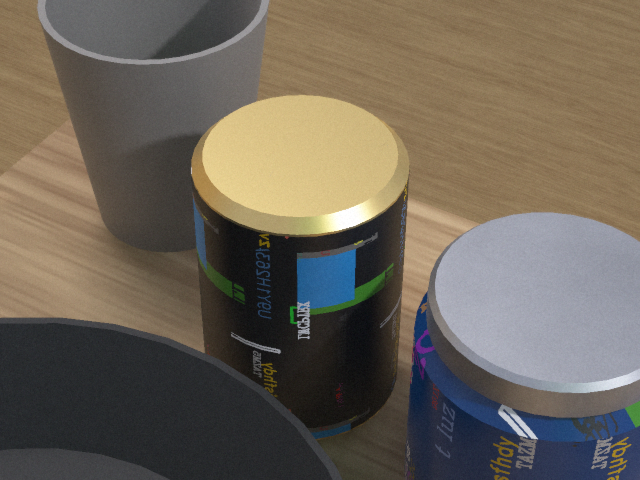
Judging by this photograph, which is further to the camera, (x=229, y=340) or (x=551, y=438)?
(x=229, y=340)

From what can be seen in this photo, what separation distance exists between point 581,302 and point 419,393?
0.060m

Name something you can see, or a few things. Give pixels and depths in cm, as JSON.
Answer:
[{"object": "can", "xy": [304, 254], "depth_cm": 44.1}]

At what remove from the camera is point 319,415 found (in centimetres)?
49.4

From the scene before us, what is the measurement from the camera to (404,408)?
0.521 metres

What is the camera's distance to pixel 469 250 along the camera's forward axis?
0.442 meters

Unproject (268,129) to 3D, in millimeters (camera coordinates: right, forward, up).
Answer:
(-18, 469, 38)

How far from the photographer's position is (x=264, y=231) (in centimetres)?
43.7

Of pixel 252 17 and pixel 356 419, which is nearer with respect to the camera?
pixel 356 419

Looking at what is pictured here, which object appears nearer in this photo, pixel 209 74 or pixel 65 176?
pixel 209 74

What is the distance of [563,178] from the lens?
1.627 m

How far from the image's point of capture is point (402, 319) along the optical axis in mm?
556

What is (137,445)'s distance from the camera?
49.3 centimetres

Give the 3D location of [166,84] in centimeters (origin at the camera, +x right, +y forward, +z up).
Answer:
(-5.8, 51.3, 5.8)

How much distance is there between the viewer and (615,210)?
1583mm

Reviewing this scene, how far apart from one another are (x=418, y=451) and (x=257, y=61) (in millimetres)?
175

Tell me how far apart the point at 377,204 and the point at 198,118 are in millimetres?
115

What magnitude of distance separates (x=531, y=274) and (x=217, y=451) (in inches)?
5.06
